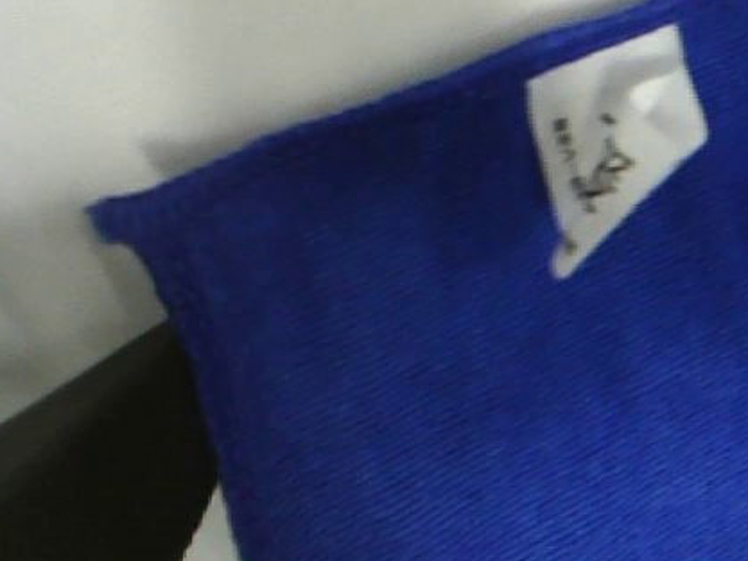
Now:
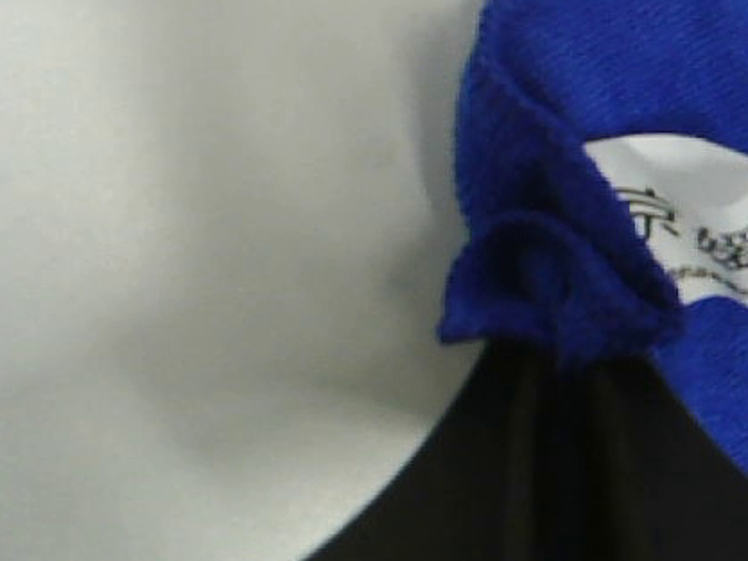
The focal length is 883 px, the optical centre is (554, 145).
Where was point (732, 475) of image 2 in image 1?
on the gripper
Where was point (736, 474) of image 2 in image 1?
on the gripper
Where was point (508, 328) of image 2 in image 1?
on the gripper
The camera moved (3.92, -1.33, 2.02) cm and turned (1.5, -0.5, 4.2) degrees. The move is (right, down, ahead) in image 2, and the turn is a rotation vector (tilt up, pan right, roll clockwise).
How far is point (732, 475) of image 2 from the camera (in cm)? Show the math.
In image 1: it moves with the camera, so can't triangulate
Depth by eye: about 7.9 cm
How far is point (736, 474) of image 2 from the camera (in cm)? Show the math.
In image 1: it moves with the camera, so can't triangulate
Depth by eye: about 8.0 cm
